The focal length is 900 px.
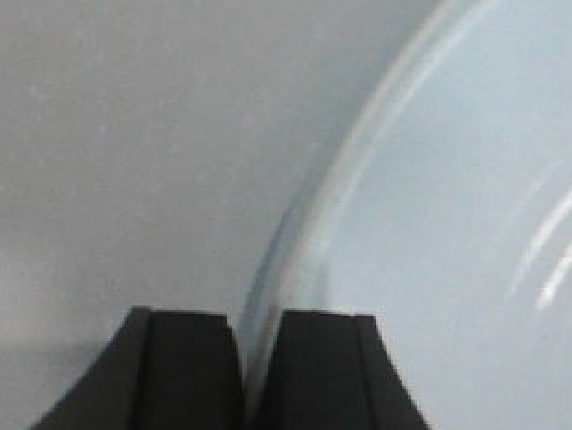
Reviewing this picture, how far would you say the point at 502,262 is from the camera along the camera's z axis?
152 millimetres

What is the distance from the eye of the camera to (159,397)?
0.311ft

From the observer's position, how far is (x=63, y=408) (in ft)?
0.29

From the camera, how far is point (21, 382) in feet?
0.52

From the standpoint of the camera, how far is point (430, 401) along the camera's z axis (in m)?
0.15

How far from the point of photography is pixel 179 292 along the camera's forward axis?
159 millimetres

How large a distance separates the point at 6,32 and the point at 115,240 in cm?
3.9

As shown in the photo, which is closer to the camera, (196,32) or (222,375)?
(222,375)

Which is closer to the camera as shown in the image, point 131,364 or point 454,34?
point 131,364

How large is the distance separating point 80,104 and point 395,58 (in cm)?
5.2

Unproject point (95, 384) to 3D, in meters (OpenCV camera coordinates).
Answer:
(-0.020, 0.018, 0.095)

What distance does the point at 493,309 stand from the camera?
0.15 metres

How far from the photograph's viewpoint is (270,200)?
0.16m

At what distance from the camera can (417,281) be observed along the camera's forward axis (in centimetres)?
14.8

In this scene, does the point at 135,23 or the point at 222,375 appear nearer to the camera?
the point at 222,375

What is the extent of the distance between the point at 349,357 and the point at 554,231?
6.2 cm

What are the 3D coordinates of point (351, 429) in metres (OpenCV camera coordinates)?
(0.006, 0.021, 0.091)

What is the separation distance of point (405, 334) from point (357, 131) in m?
0.03

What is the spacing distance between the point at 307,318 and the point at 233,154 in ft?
0.15

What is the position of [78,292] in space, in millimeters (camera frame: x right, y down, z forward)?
(-36, 13, 155)

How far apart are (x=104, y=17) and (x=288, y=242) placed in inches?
1.84
